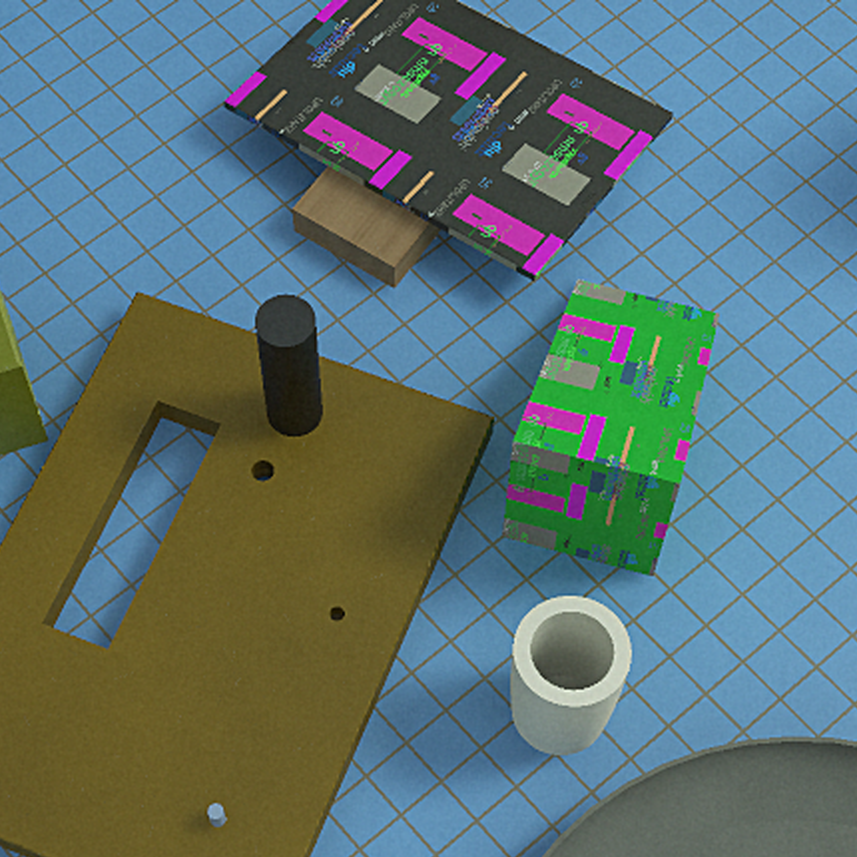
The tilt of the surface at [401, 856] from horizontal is 0°.
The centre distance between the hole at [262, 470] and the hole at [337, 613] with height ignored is 5.6 cm.
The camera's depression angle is 62°.
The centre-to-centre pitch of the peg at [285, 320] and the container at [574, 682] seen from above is 13.0 cm.
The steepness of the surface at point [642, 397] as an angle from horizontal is 34°.
